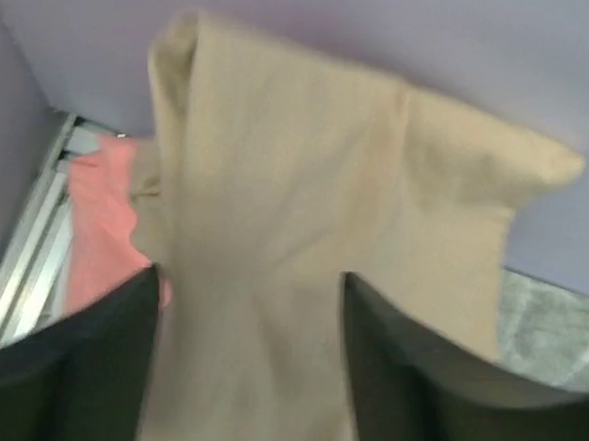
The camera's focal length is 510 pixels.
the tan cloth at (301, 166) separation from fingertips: 10.6 centimetres
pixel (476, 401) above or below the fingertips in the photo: below
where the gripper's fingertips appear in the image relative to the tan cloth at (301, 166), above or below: below
